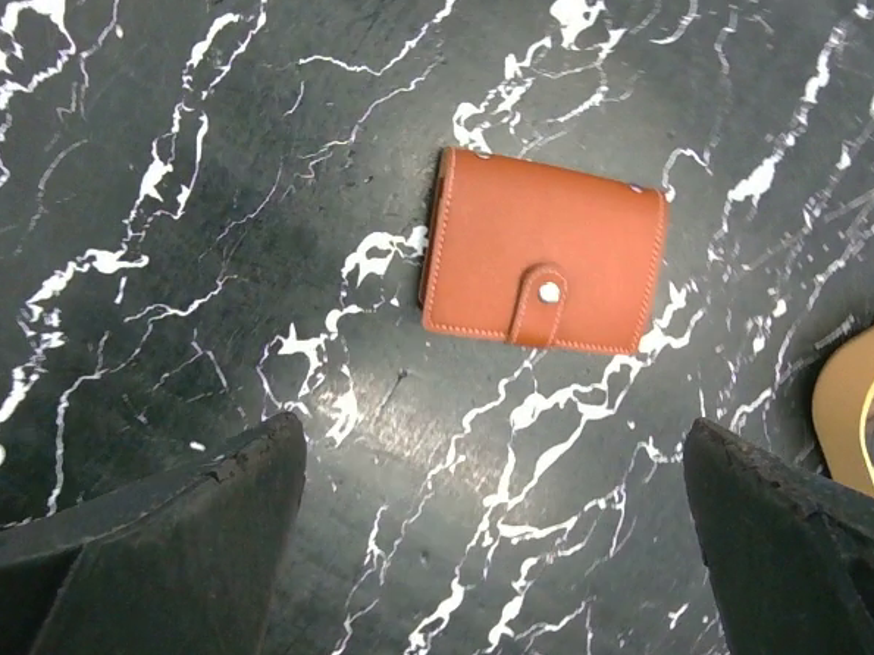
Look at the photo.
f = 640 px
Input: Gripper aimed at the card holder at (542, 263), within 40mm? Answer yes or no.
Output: no
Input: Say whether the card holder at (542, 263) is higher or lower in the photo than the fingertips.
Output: higher
